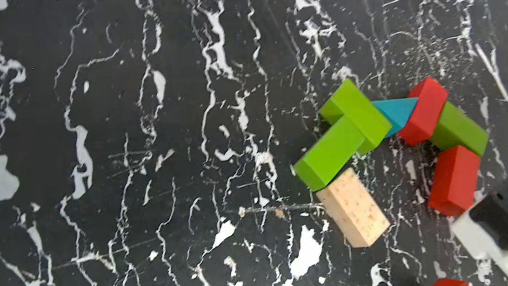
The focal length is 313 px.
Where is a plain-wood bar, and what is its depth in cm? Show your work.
Position in the image: (353, 206)
Edges: (333, 181), (374, 241)
Apparent span = sqrt((374 - 333)^2 + (241 - 181)^2) = 73 px
Physical span ≈ 5.9 cm
Depth = focal length * physical span / apparent span = 313 * 5.9 / 73 = 25.3 cm
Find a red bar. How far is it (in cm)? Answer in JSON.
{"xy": [425, 109], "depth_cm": 30.8}
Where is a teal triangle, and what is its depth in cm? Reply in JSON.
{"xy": [396, 115], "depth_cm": 29.4}
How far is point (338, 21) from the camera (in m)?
0.33
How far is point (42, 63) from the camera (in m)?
0.24
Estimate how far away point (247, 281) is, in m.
0.25
